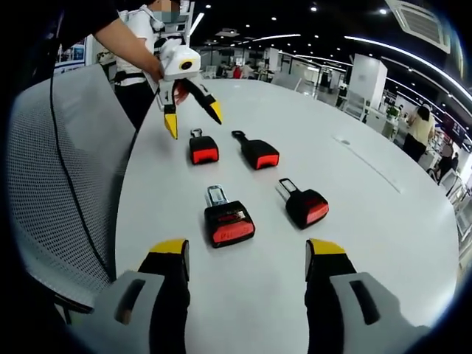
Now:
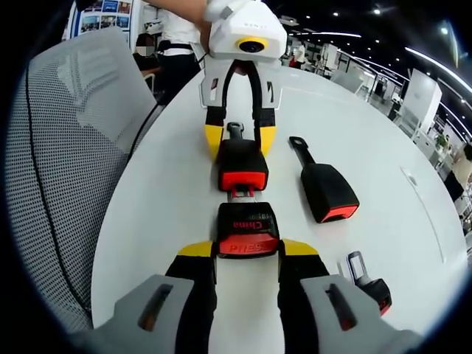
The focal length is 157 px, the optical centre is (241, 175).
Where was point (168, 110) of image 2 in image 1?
[142, 130]
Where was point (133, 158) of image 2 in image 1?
[129, 162]
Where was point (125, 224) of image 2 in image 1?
[137, 195]
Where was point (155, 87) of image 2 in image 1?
hidden
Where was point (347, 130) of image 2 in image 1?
[280, 119]
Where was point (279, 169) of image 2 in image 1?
[227, 150]
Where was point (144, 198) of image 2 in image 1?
[147, 179]
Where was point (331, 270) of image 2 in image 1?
[272, 191]
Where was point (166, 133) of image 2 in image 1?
[147, 145]
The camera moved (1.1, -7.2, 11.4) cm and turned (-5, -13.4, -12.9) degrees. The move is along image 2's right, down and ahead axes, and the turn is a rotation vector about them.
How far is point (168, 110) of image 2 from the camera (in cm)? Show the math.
Same point in image 1: (142, 130)
Lens distortion: too large to triangulate
Depth ≈ 32.7 cm
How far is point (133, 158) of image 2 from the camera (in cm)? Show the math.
Same point in image 1: (129, 162)
Lens distortion: too large to triangulate
Depth ≈ 20.0 cm
